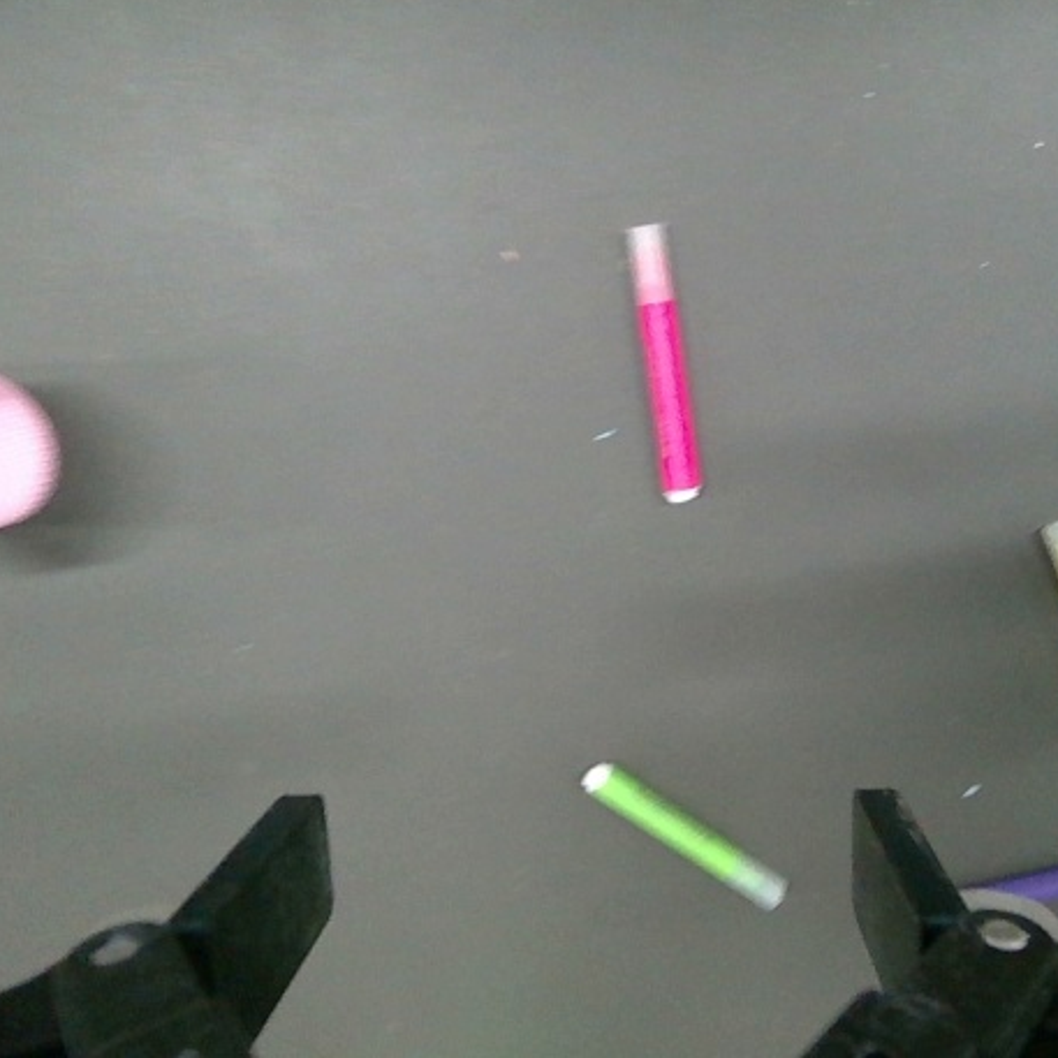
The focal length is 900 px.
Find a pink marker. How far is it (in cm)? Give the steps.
Position in the image: (660, 334)
Edges: (645, 225), (684, 500)
Span in the image = sqrt((684 - 645)**2 + (500 - 225)**2) = 278 px
True span ~ 13.3 cm
Distance from the camera = focal length * true span / span in the image = 900 * 13.3 / 278 = 43.1 cm
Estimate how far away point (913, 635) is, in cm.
48.0
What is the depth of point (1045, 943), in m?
0.104
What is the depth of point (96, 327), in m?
0.425
